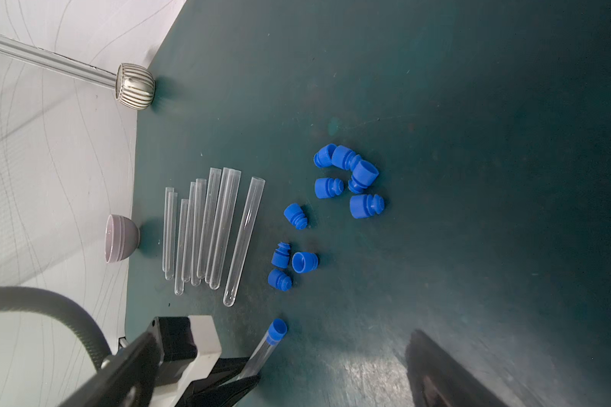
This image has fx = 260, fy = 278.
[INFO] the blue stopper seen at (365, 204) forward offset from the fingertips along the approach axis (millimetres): 100
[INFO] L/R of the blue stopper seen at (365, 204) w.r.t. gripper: right
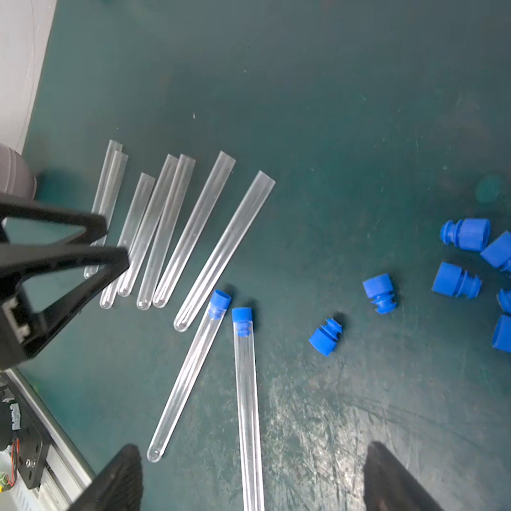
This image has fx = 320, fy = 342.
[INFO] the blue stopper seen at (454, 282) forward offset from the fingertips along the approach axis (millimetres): 92
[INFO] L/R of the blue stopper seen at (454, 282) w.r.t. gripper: right
